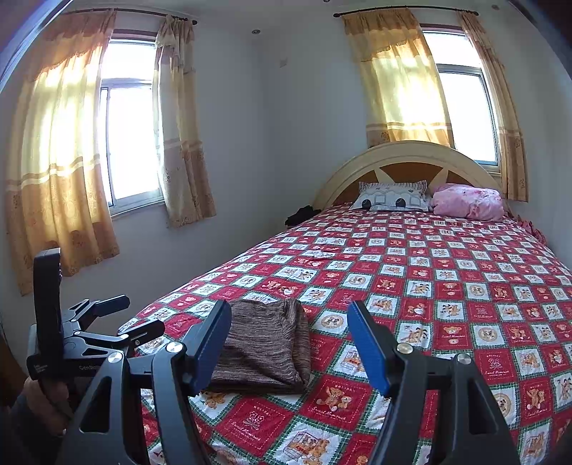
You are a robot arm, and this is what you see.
How far off is the spot at (188, 214) from whoever took this picture?
Options: 1391 mm | 913 mm

1391 mm

Distance of the spot at (394, 138) from the lens?
Options: 2792 mm | 1543 mm

1543 mm

Give me the depth of the spot at (149, 84).
Options: 1835 mm | 603 mm | 1052 mm

1052 mm

Tell me the distance between the spot at (260, 201) and the spot at (455, 240).
Options: 6856 mm | 906 mm | 3492 mm | 1778 mm

1778 mm

Looking at this photo, what's the depth of the spot at (455, 240)?
Options: 229 mm | 425 mm | 789 mm | 1464 mm

789 mm

Which is at less depth: the spot at (437, 302) or the spot at (329, 376)?
Options: the spot at (329, 376) | the spot at (437, 302)

the spot at (329, 376)

From the spot at (188, 214), how far is the spot at (329, 376)?
Options: 2383 mm | 799 mm | 1380 mm | 4116 mm

1380 mm

the depth at the spot at (260, 201)?
Options: 7208 mm | 3946 mm | 2160 mm

2160 mm

